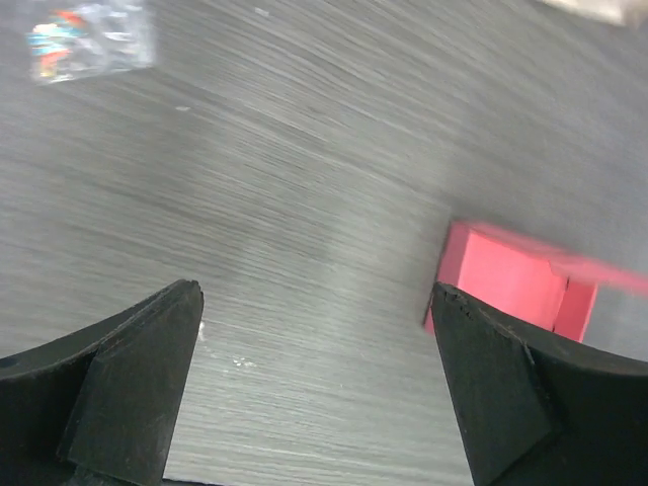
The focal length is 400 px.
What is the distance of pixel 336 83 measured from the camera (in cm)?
24.6

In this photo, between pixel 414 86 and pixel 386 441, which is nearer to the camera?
pixel 414 86

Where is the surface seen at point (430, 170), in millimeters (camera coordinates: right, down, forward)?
(73, -51, 273)

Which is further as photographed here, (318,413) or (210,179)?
(318,413)

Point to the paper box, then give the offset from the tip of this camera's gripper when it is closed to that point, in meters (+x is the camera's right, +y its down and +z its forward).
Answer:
(506, 284), offset (0.143, 0.012, 0.154)

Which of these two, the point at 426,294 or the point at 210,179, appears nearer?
the point at 210,179

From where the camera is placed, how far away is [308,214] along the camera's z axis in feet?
0.822

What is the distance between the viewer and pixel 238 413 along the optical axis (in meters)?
0.253

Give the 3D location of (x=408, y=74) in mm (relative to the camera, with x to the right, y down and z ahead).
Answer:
(55, -112, 259)

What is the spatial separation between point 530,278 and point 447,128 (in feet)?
0.449

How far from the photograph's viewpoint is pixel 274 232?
24.6 cm

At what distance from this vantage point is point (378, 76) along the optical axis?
0.253 m

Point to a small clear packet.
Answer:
(91, 35)

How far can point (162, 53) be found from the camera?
0.215m

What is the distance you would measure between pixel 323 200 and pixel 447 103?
4.34 inches

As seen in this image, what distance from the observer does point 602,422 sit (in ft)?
0.199

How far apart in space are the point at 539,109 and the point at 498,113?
0.122 feet

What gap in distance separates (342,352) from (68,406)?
0.212 m

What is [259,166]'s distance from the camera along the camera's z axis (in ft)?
0.781
